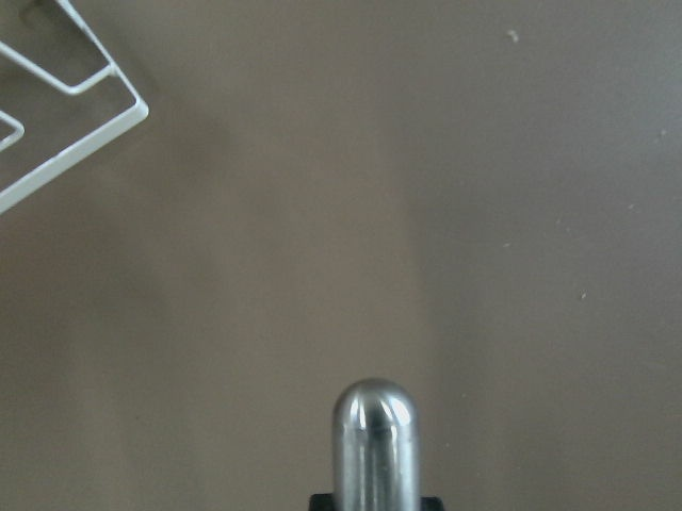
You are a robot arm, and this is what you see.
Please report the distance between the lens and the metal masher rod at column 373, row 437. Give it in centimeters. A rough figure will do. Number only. 14
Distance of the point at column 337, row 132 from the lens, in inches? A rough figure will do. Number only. 11
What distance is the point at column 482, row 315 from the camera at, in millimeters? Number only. 264
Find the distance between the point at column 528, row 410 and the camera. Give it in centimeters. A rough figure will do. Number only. 26
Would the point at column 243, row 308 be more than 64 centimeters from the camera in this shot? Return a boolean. false
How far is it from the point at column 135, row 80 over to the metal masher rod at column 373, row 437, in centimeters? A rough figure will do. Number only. 23
